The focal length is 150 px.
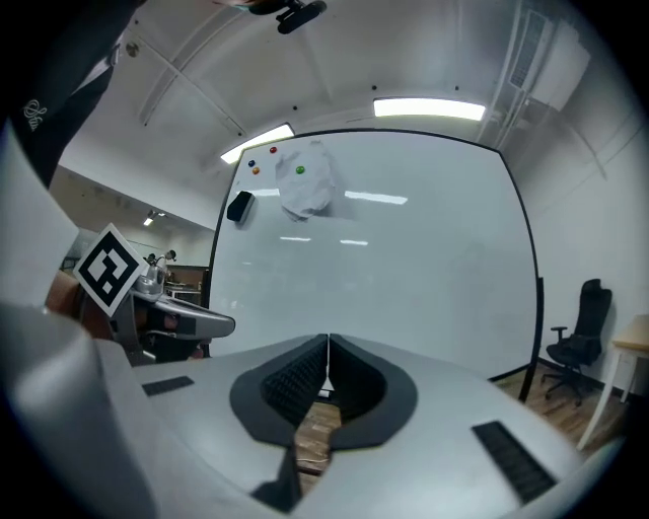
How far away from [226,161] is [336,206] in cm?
262.4

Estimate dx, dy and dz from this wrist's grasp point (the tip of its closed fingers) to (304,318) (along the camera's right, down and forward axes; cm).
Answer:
(-5.3, 10.7, 29.0)

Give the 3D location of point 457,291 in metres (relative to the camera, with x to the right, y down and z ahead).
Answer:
(0.356, 0.086, 0.337)

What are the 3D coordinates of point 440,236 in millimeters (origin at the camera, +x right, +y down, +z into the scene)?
(322, -66, 373)

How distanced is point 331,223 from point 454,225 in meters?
0.372

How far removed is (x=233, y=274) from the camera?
461mm

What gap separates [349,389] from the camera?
2.95 inches

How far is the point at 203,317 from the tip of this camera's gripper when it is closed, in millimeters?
138

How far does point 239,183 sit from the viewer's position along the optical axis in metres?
0.536

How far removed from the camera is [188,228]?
2.946m

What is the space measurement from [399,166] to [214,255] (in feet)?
2.363

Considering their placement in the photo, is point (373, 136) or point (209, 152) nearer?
point (373, 136)

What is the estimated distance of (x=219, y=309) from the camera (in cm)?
44.8

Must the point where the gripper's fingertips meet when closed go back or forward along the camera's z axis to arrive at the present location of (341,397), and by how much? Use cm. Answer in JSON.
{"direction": "back", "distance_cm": 2.5}

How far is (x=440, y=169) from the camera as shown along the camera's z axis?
0.408 metres

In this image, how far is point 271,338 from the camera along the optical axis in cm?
40.1

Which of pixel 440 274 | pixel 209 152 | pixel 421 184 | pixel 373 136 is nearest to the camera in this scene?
pixel 440 274

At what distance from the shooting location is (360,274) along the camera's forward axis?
394 mm

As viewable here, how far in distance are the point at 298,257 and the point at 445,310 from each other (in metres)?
0.431

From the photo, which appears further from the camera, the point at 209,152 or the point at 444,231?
the point at 209,152

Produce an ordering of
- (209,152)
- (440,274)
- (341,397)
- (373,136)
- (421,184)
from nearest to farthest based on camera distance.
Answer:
(341,397)
(440,274)
(421,184)
(373,136)
(209,152)

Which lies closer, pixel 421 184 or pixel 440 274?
pixel 440 274

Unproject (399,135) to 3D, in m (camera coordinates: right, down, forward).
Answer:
(0.278, -0.481, 0.461)

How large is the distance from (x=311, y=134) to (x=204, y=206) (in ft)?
11.457

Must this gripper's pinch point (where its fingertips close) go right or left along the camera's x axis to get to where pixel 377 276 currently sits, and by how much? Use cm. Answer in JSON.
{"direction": "right", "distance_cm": 13.9}

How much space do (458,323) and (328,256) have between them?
40.9 cm

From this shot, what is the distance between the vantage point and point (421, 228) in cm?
38.7
